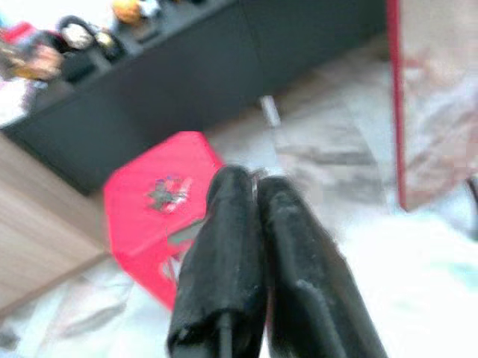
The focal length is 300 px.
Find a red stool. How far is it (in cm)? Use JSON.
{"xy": [154, 194], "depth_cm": 63.6}
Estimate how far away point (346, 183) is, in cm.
103.9
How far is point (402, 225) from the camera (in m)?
0.887
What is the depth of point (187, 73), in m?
0.957
